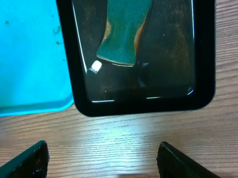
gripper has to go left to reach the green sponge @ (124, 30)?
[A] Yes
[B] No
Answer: B
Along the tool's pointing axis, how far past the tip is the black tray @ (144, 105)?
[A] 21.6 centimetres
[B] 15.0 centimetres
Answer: B
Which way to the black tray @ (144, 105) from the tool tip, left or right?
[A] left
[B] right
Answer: B
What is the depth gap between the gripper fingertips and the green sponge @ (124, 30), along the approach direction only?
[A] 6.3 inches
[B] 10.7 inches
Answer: A
